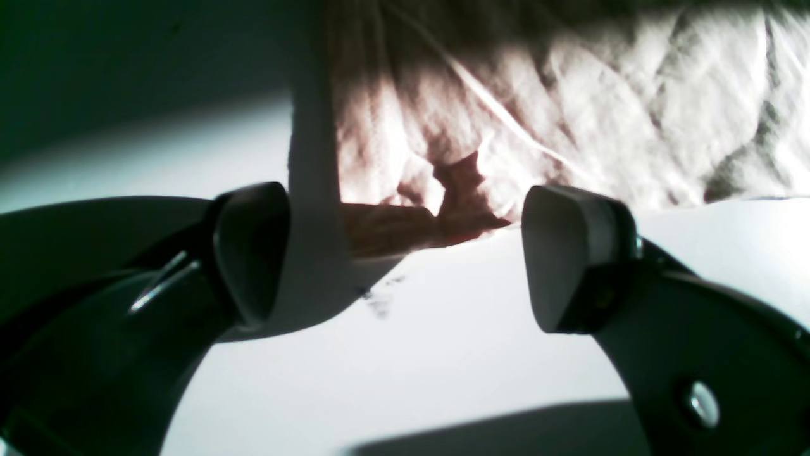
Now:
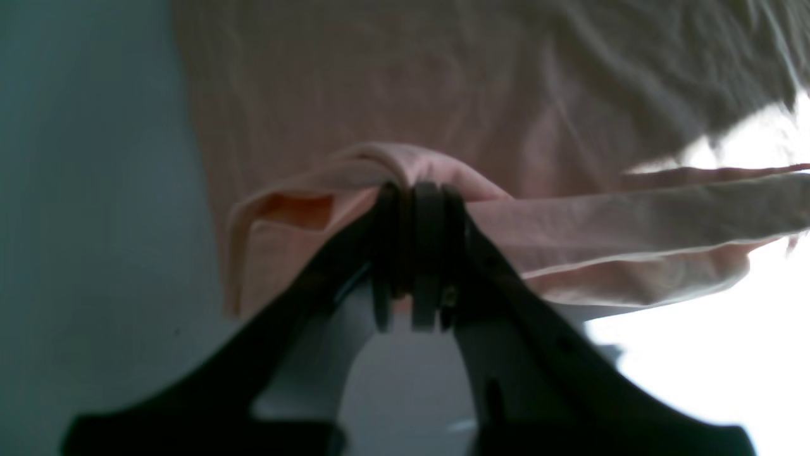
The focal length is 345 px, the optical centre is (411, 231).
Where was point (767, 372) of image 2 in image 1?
out of view
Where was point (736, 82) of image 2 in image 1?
out of view
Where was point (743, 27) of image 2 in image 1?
out of view
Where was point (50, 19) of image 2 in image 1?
out of view
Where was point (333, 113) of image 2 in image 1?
out of view
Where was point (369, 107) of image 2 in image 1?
out of view
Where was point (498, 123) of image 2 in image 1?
out of view
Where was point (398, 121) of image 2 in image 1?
out of view
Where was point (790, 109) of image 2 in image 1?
out of view
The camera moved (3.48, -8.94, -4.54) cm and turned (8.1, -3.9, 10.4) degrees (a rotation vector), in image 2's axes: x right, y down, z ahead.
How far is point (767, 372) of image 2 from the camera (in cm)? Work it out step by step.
Same point in image 1: out of view, so can't triangulate
Depth ≈ 17.9 cm
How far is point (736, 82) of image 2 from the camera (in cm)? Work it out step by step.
Same point in image 1: out of view, so can't triangulate
Depth ≈ 22.0 cm
